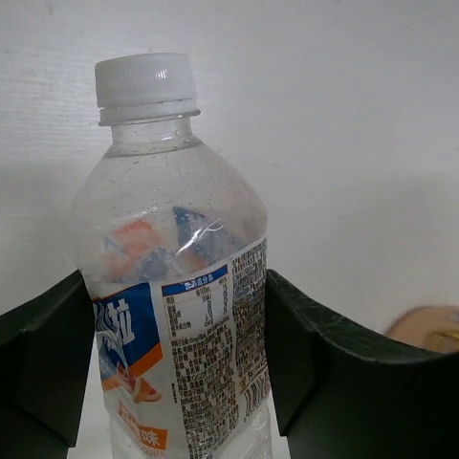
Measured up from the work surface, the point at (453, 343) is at 75mm.
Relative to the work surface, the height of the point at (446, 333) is 64mm.
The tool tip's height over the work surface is 126mm.
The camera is 258mm above the work surface.
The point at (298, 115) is 0mm above the work surface.
